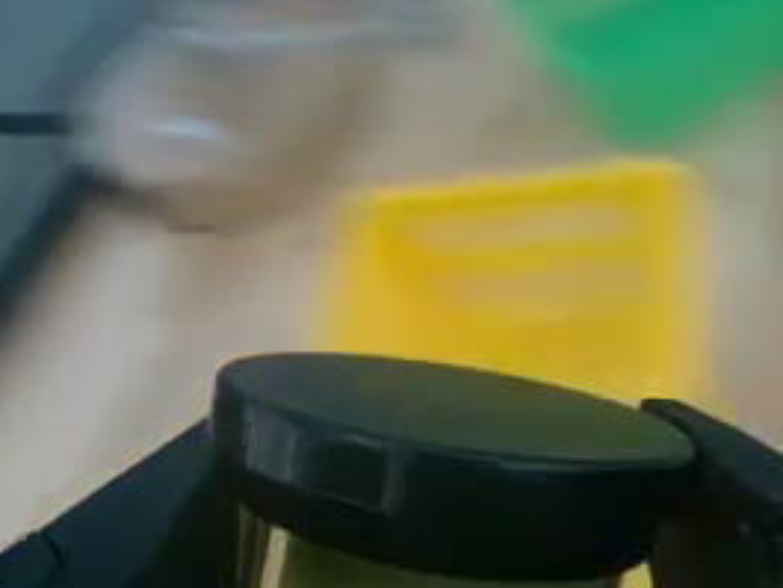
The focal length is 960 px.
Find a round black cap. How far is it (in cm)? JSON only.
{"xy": [447, 471], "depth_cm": 7.4}
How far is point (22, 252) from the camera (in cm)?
46.5
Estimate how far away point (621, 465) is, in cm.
7.8
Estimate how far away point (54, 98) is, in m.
2.31
